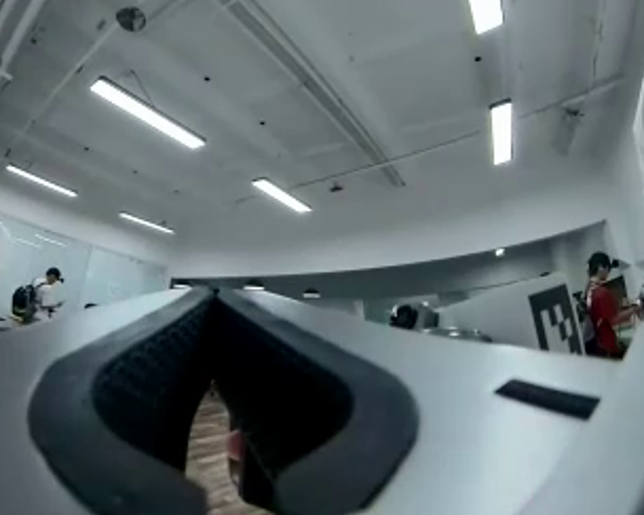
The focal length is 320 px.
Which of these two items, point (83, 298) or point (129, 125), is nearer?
point (129, 125)

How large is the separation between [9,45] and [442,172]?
5626 millimetres

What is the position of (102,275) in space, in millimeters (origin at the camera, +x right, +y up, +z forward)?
(-3803, -570, 4985)

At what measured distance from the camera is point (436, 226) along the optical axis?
5.111 m

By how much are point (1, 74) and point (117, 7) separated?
3.965 feet

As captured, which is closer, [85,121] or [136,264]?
[85,121]

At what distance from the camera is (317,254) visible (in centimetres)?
570.5

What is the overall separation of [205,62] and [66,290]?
451.6 centimetres

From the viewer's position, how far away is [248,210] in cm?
614.4

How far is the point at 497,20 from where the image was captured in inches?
64.10

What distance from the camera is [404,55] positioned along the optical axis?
8.791ft

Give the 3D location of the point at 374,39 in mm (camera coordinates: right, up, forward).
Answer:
(586, 1837, 2445)

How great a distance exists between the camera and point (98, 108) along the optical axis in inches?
115.93

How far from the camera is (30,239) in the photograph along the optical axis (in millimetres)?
3858

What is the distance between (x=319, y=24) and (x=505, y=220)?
3902 mm

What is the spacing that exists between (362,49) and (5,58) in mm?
3042

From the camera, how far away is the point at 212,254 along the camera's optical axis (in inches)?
248.91

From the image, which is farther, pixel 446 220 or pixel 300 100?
pixel 446 220

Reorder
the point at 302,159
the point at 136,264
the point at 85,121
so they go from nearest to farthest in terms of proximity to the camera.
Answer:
the point at 85,121 → the point at 302,159 → the point at 136,264

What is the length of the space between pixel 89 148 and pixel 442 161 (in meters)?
5.376

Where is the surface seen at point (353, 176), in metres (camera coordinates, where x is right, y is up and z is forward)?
(0.525, 1.230, 5.032)

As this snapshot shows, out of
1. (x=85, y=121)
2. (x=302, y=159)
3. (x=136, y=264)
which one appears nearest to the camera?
(x=85, y=121)

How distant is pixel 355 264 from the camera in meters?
5.489
